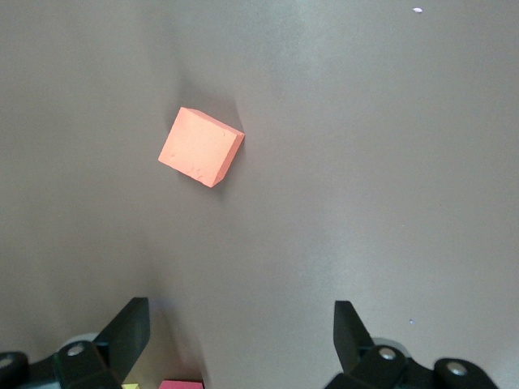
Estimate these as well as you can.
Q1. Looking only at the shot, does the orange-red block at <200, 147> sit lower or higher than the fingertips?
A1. higher

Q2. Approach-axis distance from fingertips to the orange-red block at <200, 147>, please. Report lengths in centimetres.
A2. approximately 15.6 centimetres

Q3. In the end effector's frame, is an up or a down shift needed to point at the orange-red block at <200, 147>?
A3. up

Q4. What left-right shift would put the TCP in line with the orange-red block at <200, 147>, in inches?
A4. left by 2.0 inches

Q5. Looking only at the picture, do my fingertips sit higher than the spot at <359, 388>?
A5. yes

